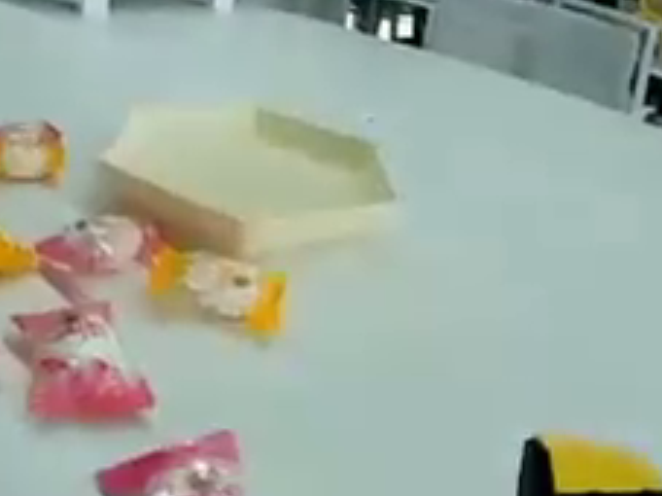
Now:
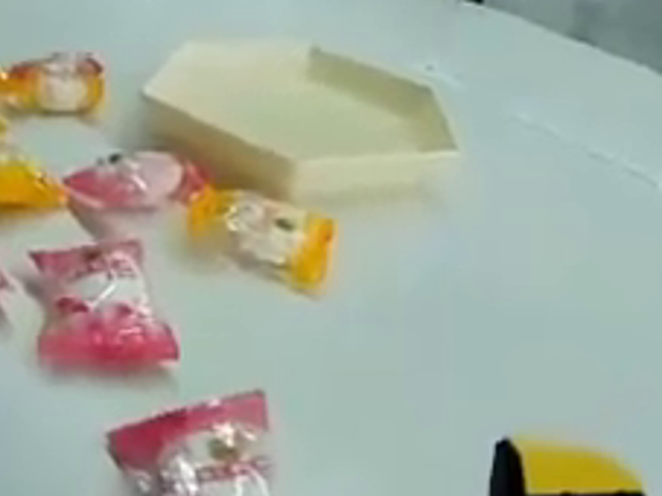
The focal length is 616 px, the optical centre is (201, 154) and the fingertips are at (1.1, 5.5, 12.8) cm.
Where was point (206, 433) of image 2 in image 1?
[184, 469]
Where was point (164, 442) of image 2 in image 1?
[148, 478]
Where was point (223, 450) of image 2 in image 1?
[199, 483]
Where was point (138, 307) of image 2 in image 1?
[113, 362]
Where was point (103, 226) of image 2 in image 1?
[74, 288]
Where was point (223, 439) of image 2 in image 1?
[198, 473]
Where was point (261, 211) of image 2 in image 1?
[218, 270]
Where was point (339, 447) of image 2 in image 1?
[303, 476]
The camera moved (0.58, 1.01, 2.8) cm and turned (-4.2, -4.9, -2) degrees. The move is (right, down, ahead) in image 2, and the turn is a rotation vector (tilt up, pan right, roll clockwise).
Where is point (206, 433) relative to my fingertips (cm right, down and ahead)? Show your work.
In image 1: (184, 469)
Lens distortion: too large to triangulate
Depth by eye ≈ 16.8 cm
Right of the camera ≈ 0.2 cm
Down from the camera ≈ 8.2 cm
Offset = (right, down, depth) - fingertips = (0.2, 8.2, 16.8) - (1.1, 5.5, 12.8) = (-0.9, 2.7, 4.0) cm
Between the fingers? no
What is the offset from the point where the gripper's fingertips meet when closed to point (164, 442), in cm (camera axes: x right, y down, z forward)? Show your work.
In image 1: (148, 478)
Lens distortion: too large to triangulate
Depth by eye ≈ 16.8 cm
Right of the camera ≈ -1.1 cm
Down from the camera ≈ 8.5 cm
Offset = (right, down, depth) - fingertips = (-1.1, 8.5, 16.8) - (1.1, 5.5, 12.8) = (-2.2, 3.0, 4.0) cm
Between the fingers? no
